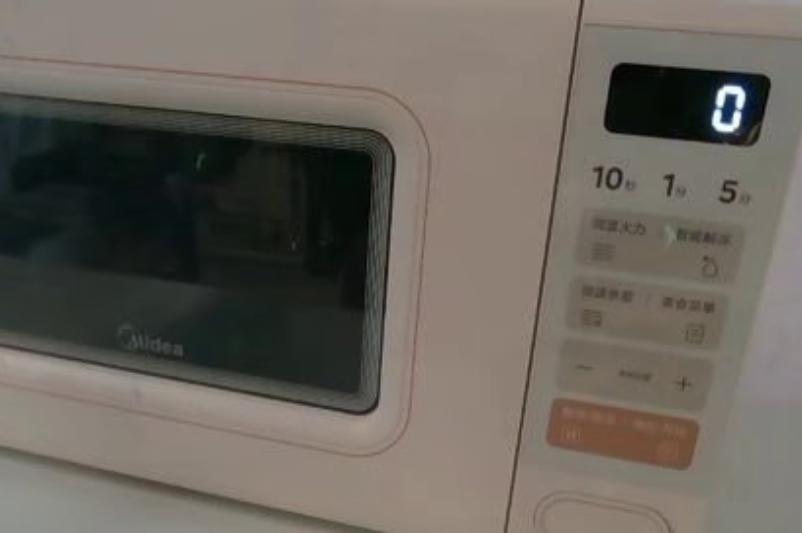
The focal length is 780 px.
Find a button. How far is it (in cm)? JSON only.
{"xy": [655, 245], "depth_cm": 28.5}
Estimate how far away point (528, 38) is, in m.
0.271
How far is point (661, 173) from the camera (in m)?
0.276
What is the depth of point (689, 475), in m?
0.313
